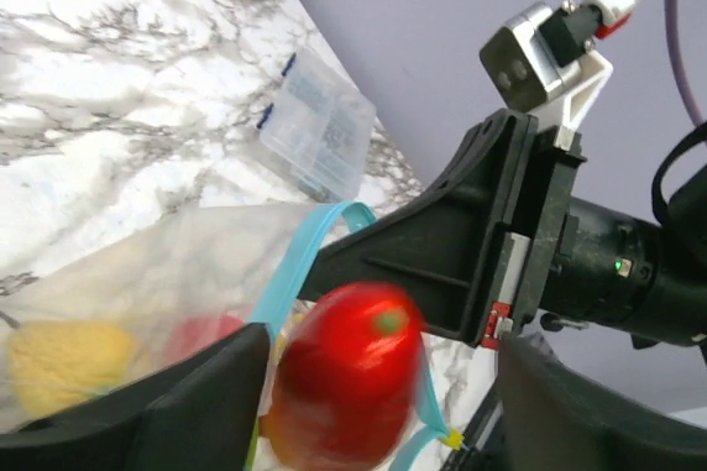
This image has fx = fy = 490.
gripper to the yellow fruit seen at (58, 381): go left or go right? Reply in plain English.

To reach the yellow fruit seen at (58, 381), the hand has to go left.

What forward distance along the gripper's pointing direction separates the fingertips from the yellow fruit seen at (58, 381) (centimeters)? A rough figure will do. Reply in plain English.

The remaining forward travel before the fingers are even with the yellow fruit seen at (58, 381) is 7 cm.

